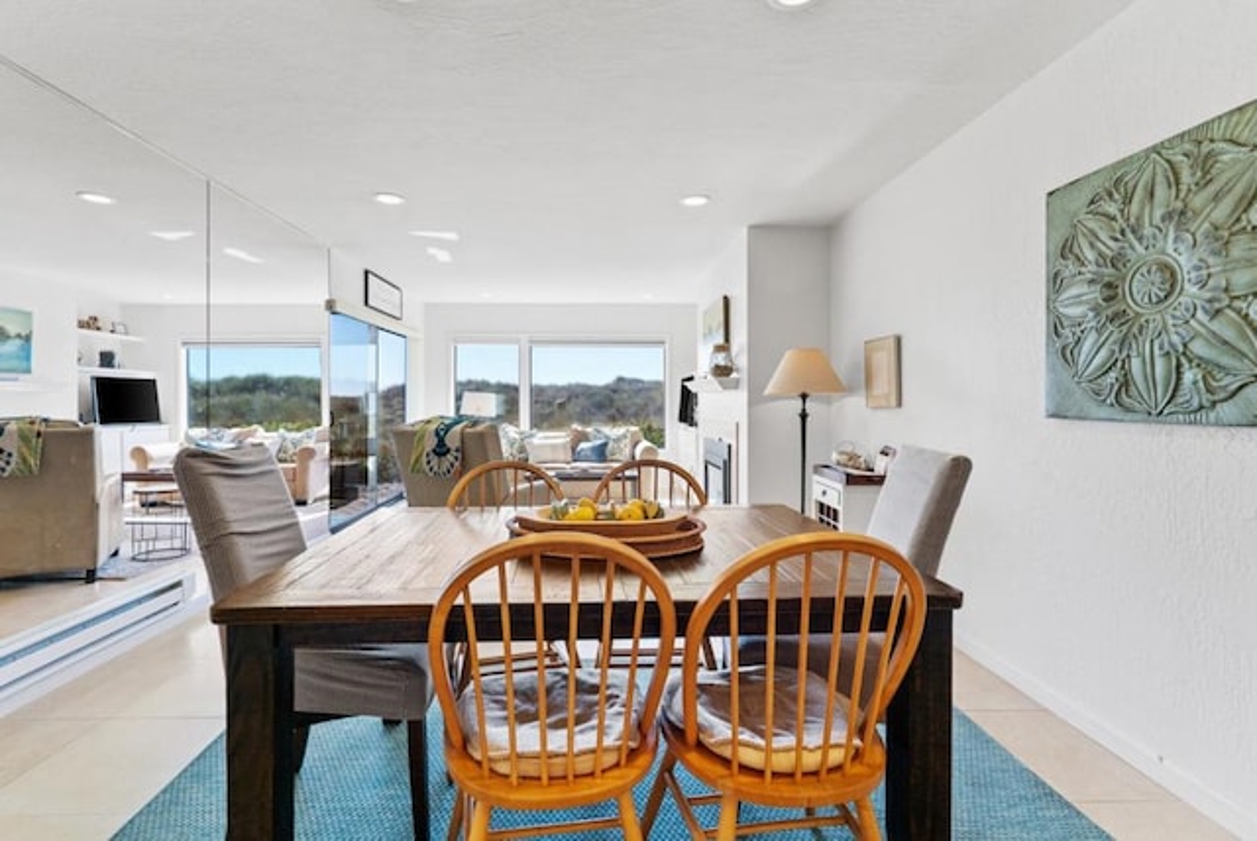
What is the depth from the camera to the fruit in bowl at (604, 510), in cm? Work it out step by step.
Edge pixels: (547, 511), (663, 510)
True size across the view ≈ 31.5 cm
Size in pixels = √((663 − 547)² + (511 − 510)²) = 116 px
Focal length ≈ 690 px
Distance from the camera = focal length × true size ÷ size in pixels = 690 × 31.5 ÷ 116 = 187.4 cm
